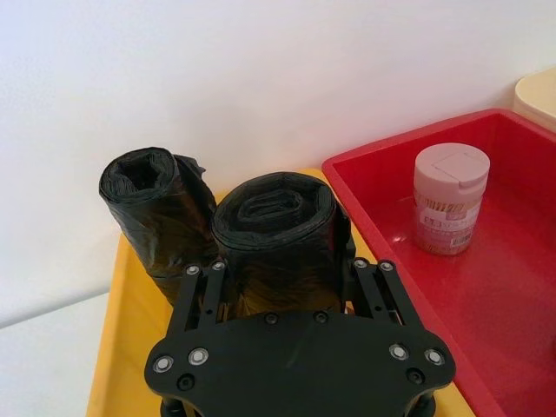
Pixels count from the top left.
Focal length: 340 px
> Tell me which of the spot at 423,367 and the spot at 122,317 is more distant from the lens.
the spot at 122,317
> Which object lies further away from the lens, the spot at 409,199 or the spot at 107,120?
the spot at 409,199
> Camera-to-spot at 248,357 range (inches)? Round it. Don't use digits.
four inches
